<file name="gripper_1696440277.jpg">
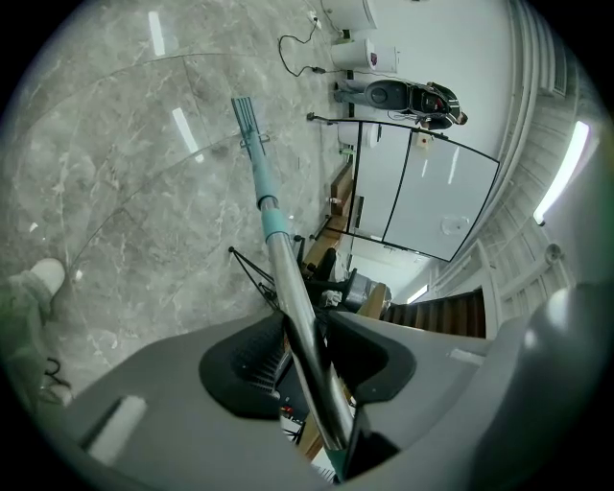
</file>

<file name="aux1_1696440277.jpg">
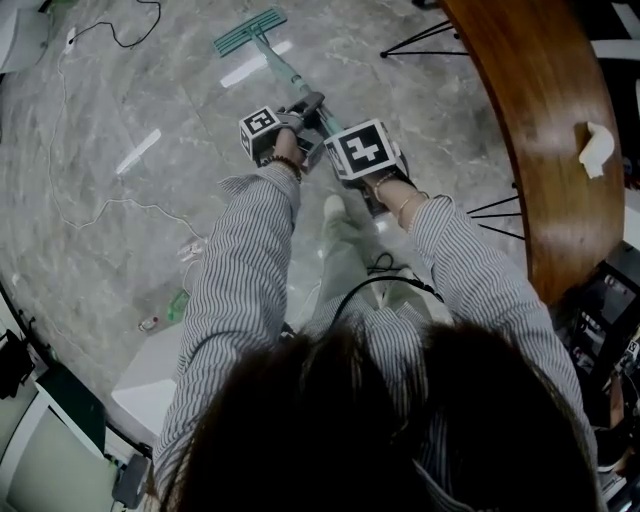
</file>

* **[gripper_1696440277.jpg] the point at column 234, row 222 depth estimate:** 71.8 cm
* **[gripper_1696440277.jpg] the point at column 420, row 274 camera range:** 352.0 cm
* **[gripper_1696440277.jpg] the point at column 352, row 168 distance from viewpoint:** 249.3 cm
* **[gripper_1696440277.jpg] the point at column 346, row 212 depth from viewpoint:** 231.1 cm
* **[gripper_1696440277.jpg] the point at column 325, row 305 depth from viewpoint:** 105.8 cm
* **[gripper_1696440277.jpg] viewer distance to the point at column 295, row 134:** 92.4 cm
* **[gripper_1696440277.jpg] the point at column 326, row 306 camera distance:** 105.3 cm
